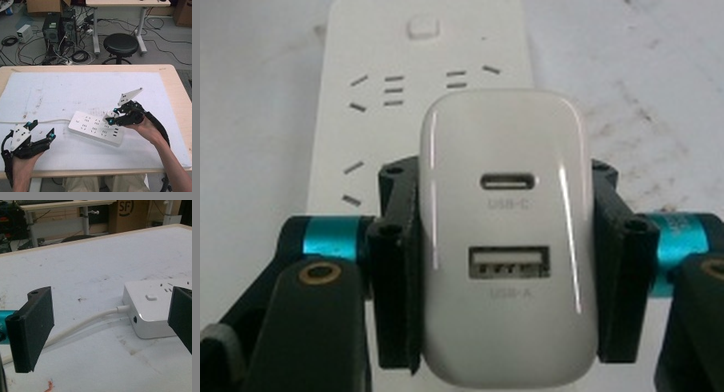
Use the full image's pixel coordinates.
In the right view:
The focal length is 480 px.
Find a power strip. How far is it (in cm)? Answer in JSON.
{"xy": [429, 58], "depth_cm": 19.8}
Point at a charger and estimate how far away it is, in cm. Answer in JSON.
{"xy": [507, 289], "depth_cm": 9.3}
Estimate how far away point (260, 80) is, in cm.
24.0
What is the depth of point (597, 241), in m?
0.095
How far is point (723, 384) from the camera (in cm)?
6.0
